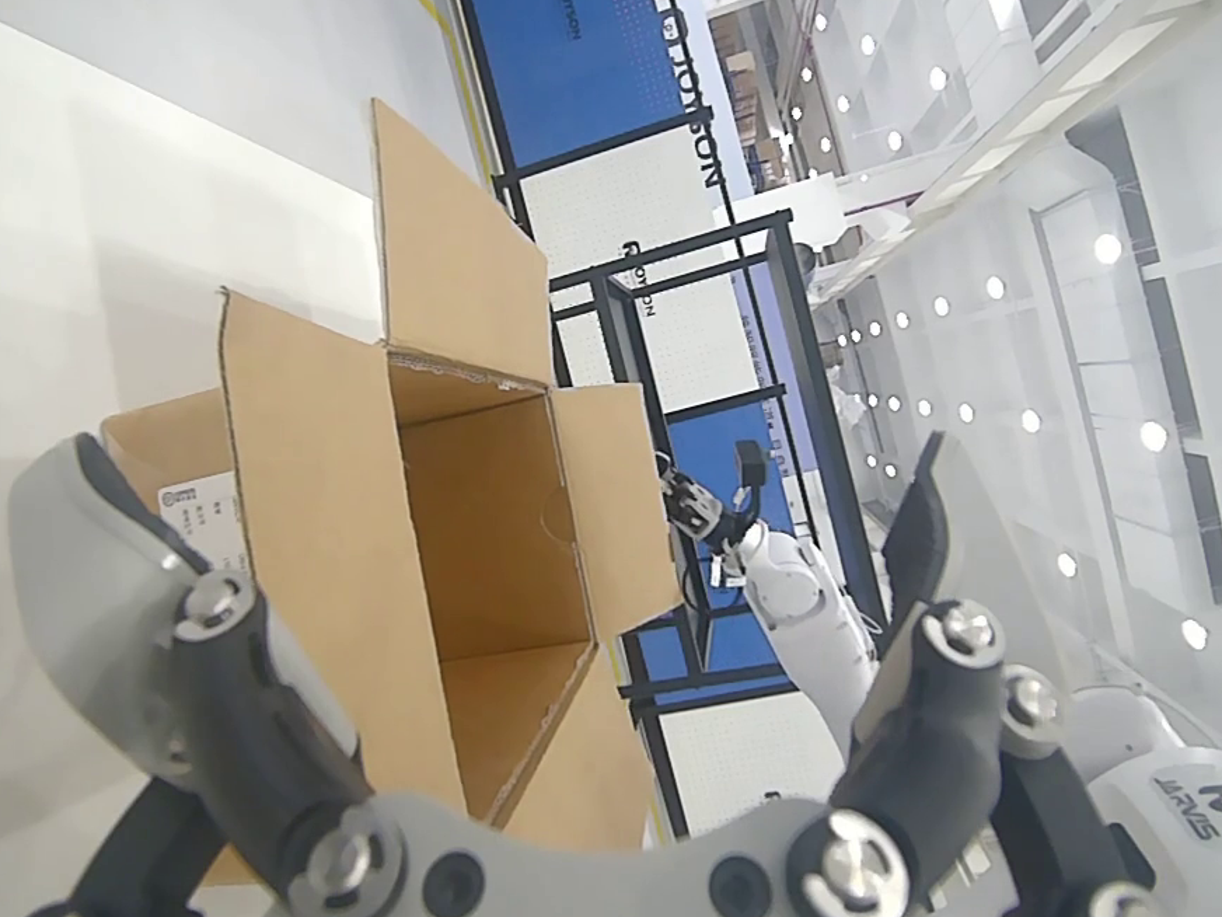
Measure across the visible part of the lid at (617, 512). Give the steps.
Physical size ≈ 22.2 cm
Opposite edges: (592, 386), (640, 622)
Size in the image = √((640 − 592)² + (622 − 386)²) = 241 px
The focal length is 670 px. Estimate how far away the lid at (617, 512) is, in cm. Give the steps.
Depth = focal length × physical size / size in the image = 670 × 22.2 / 241 = 61.7 cm
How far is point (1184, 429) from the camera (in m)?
4.216
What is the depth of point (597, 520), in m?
0.596
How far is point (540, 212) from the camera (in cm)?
339.4
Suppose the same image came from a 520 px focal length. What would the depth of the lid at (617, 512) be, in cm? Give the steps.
Depth = focal length × physical size / size in the image = 520 × 22.2 / 241 = 47.9 cm
